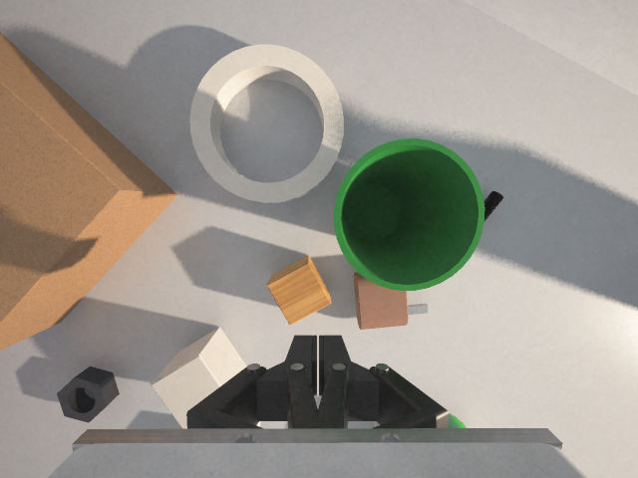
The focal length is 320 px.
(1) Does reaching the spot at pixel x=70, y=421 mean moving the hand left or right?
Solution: left
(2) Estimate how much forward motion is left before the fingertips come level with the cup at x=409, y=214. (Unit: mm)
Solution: 85 millimetres
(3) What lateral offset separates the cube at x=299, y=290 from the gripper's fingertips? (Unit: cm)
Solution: 1.3 centimetres to the left
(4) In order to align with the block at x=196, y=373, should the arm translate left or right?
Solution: left
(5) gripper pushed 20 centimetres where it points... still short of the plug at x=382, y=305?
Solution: nope
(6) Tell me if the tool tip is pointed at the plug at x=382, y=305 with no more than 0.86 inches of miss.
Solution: nope
